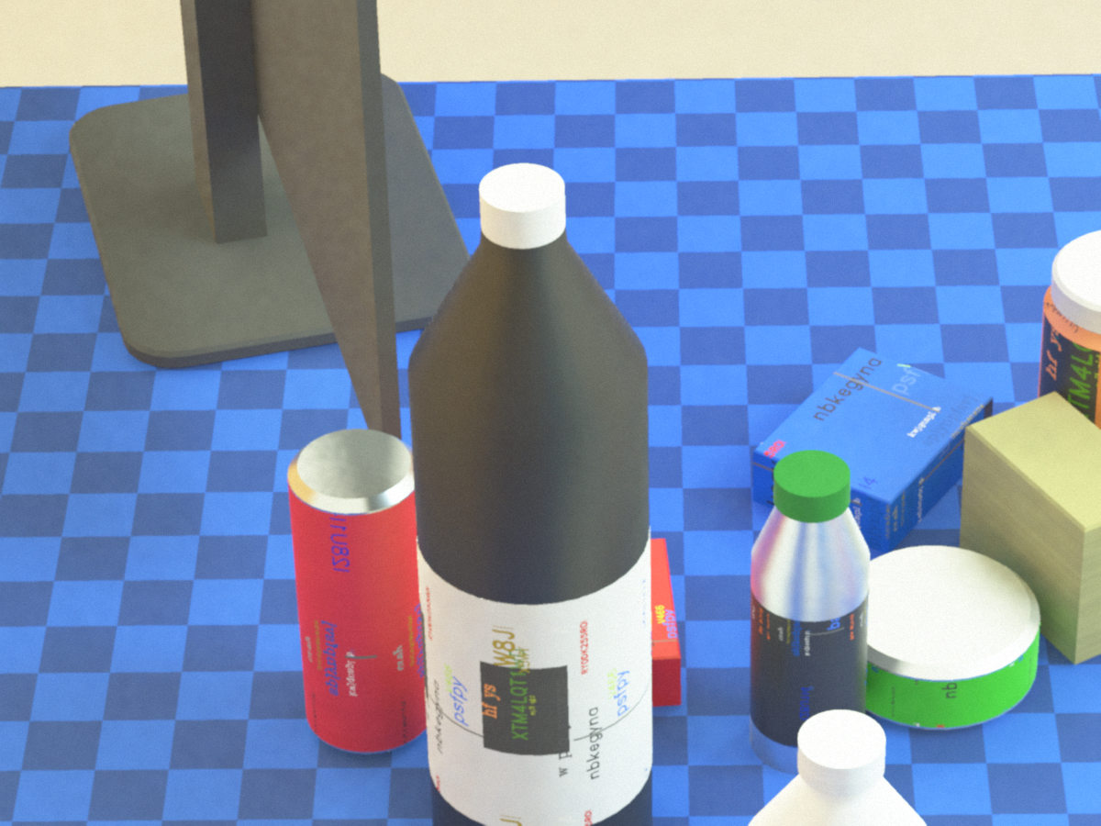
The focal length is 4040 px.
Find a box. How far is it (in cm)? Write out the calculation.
Location: (881, 440)
Opposite edges: (789, 415), (956, 481)
Span in the image = sqrt((956 - 789)**2 + (481 - 415)**2) = 180 px
Real span ~ 7.9 cm
Depth = focal length * real span / span in the image = 4040 * 7.9 / 180 = 177.3 cm
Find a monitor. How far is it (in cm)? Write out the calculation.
Location: (229, 214)
Opposite edges: (103, 272), (437, 179)
Span in the image = sqrt((437 - 103)**2 + (272 - 179)**2) = 347 px
Real span ~ 17.3 cm
Depth = focal length * real span / span in the image = 4040 * 17.3 / 347 = 201.4 cm
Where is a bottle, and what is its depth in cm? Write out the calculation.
Location: (533, 530)
Opposite edges: (414, 497), (648, 494)
Span in the image = sqrt((648 - 414)**2 + (497 - 494)**2) = 234 px
Real span ~ 8.7 cm
Depth = focal length * real span / span in the image = 4040 * 8.7 / 234 = 150.2 cm
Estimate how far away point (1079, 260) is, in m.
1.713
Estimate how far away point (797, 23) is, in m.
3.655
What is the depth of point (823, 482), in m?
1.572
